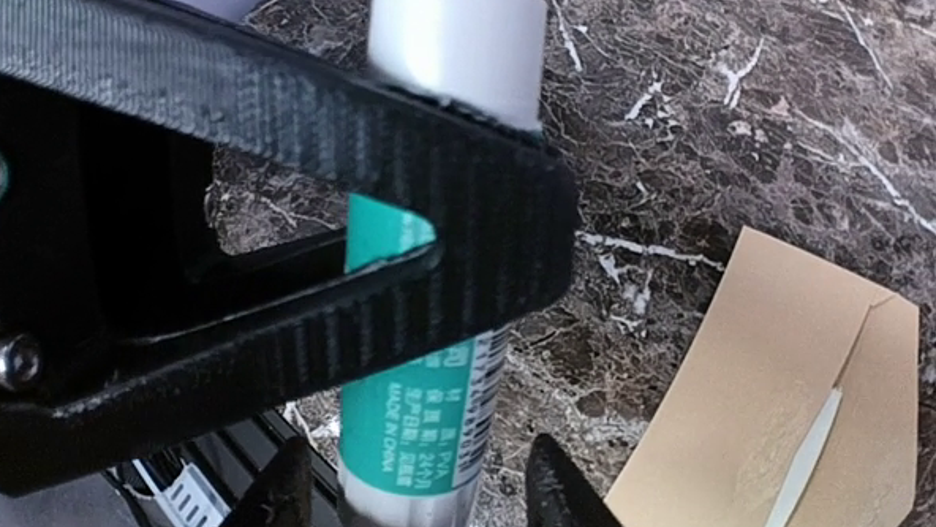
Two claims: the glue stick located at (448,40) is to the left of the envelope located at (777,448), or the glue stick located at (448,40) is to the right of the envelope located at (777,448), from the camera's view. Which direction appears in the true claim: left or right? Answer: left
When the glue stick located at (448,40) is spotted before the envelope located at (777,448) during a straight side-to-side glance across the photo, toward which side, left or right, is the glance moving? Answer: right
